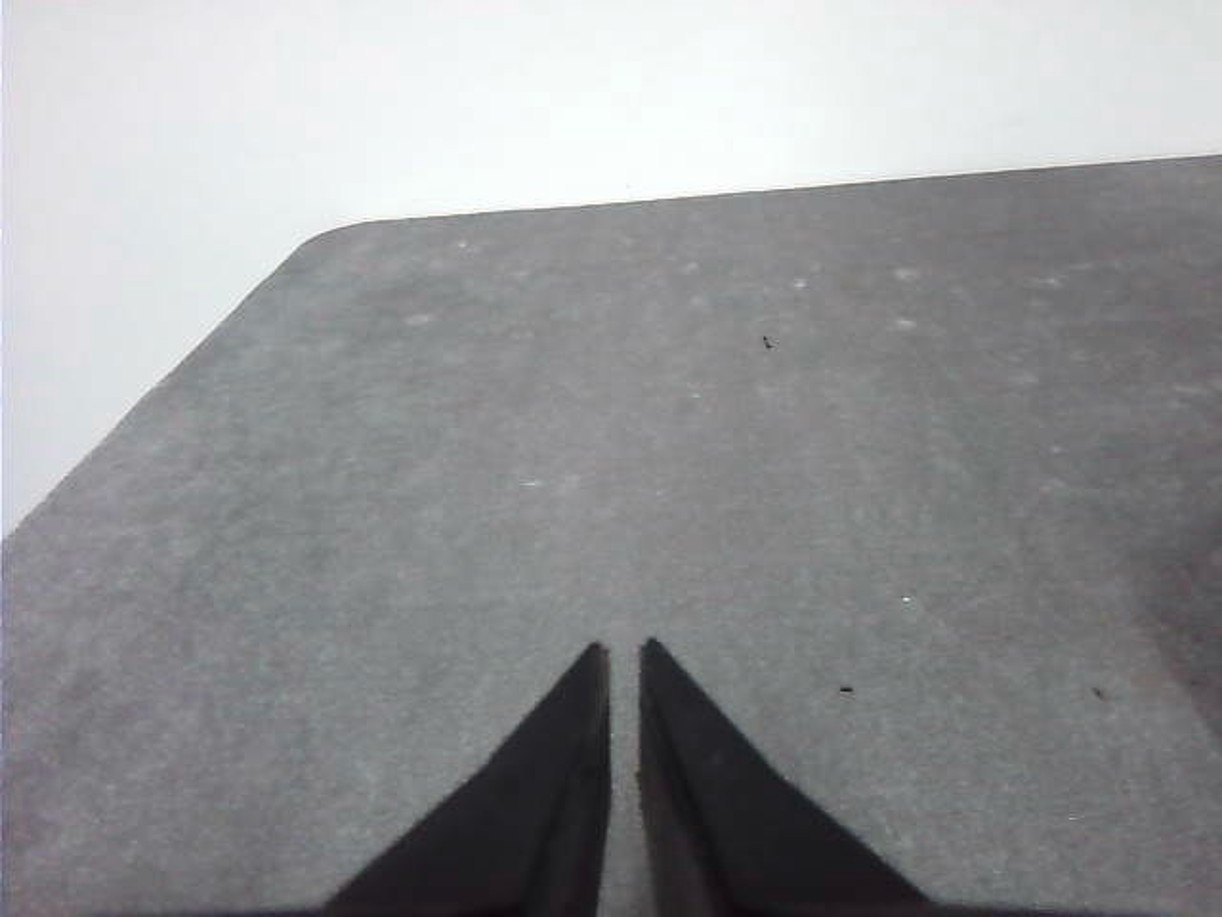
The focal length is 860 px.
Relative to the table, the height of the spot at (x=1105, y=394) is 0.0 inches.
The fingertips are 4.7 inches off the table.
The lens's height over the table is 8.3 inches.
